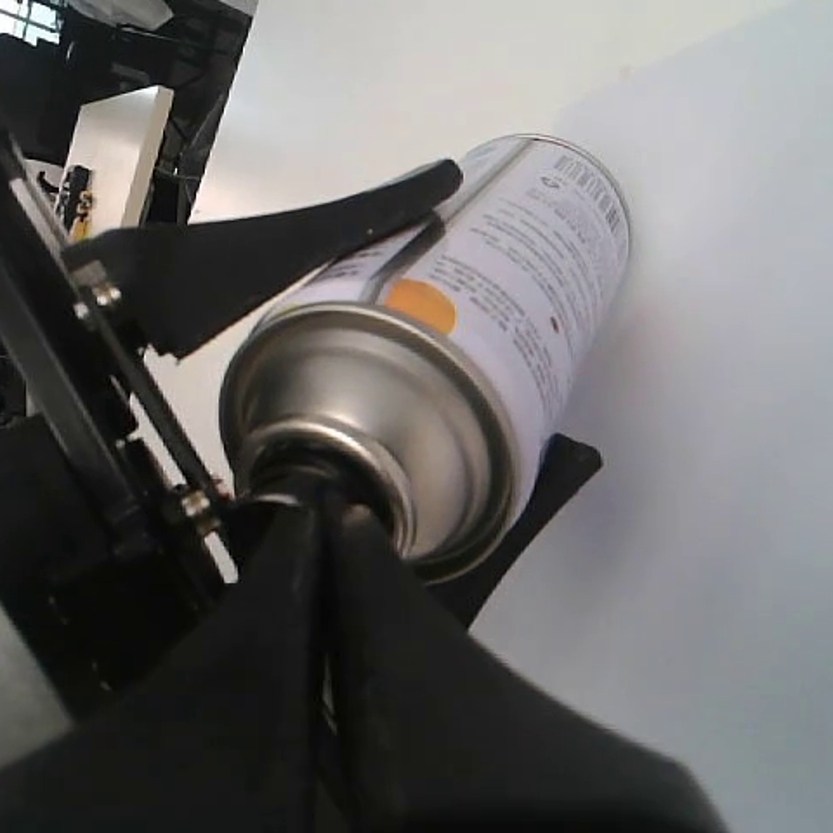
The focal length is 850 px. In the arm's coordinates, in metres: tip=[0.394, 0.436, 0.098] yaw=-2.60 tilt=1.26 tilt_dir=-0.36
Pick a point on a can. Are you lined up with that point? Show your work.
Can: at (424, 356)
Where the gripper would land, going straight down: (819, 686)
Gap right in the image ≈ 0.012 m (measured parallel to the ground, though from here the point appears left of the landing spot)
Gap up in the image ≈ 0.039 m
Image right, in the arm's axes = (cos(yaw), sin(yaw)) = (cos(-2.60), sin(-2.60)) = (-0.857, -0.516)
Image up, in the arm's axes = (-sin(yaw), cos(yaw)) = (0.516, -0.857)
Move = gap right * image right + gap up * image up = 0.012 * (-0.857, -0.516) + 0.039 * (0.516, -0.857) = (0.010, -0.040) m
Goal = tip + move = (0.394, 0.436) + (0.010, -0.040) = (0.404, 0.396) m
Length of the move = sqrt(0.010^2 + (-0.040)^2) = 0.041 m
Lined up (within 0.02 m)? 0.041 >= 0.02, so no
